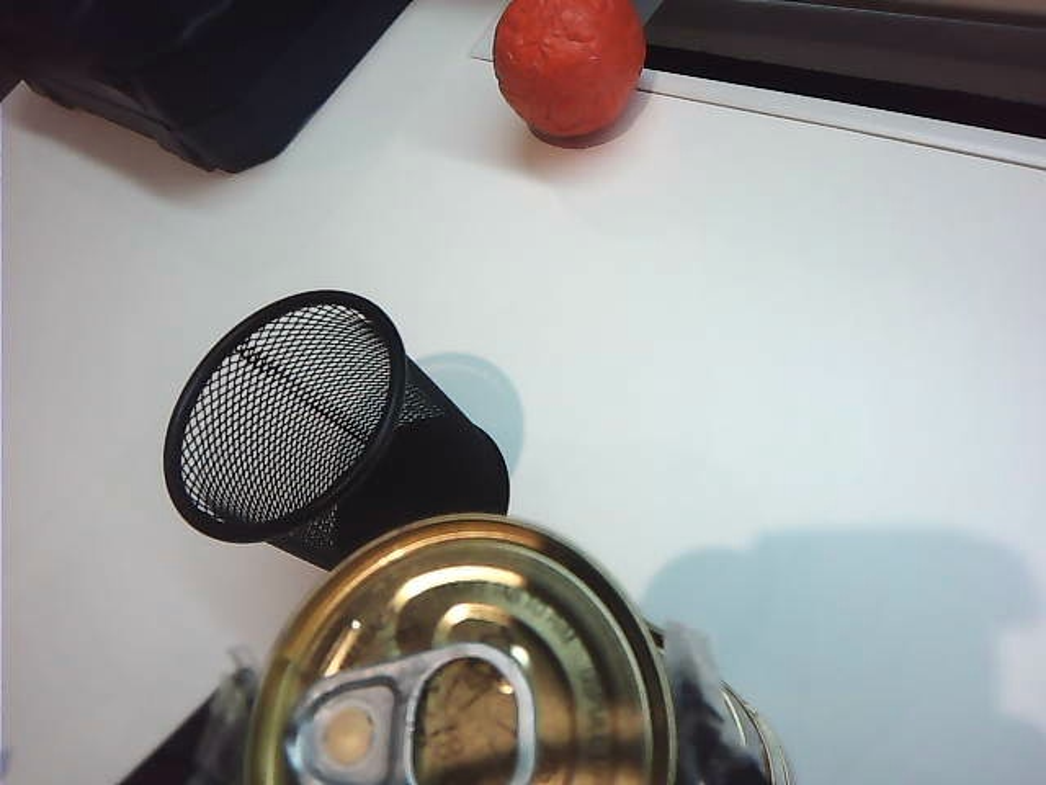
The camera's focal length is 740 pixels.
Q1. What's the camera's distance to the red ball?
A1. 34.4 centimetres.

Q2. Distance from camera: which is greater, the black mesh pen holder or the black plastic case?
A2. The black plastic case.

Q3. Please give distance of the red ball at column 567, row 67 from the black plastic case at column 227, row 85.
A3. 22.7 centimetres.

